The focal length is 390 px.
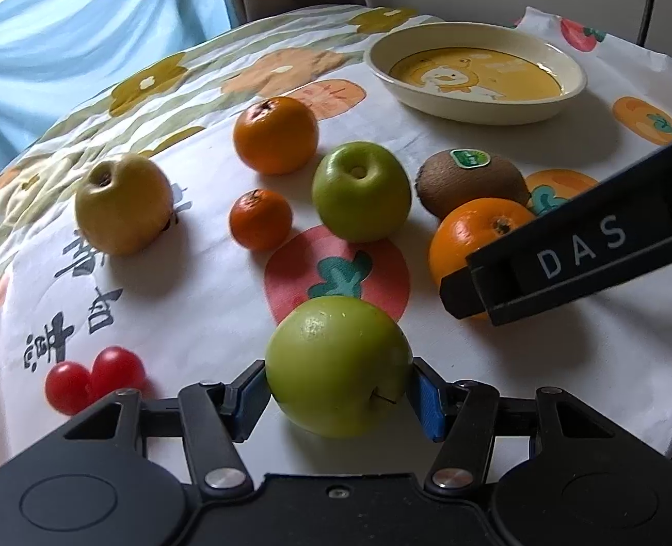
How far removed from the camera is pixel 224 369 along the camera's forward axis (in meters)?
0.181

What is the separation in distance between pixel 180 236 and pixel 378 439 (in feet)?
0.597

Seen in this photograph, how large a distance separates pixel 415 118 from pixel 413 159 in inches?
2.19

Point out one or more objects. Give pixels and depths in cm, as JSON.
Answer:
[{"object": "green apple", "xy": [338, 367], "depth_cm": 11.7}]

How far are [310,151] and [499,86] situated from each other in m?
0.186

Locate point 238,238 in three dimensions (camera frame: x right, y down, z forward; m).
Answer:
(-0.054, -0.019, 0.210)

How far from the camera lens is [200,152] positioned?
1.008 ft

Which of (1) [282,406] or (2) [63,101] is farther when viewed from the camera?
(2) [63,101]

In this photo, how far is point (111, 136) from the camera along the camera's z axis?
0.811 metres

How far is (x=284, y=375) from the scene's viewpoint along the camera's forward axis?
12.3 centimetres

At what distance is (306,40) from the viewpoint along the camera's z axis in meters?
0.906

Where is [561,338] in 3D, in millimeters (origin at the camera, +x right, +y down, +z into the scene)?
(107, 31, 159)

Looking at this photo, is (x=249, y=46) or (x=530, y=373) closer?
(x=530, y=373)

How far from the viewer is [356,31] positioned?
2.971 ft

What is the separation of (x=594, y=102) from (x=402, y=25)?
752 millimetres

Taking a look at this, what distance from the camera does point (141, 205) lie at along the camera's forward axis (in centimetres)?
22.2

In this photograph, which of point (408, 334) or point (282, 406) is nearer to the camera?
point (282, 406)

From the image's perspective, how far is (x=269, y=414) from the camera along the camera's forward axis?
16.3cm
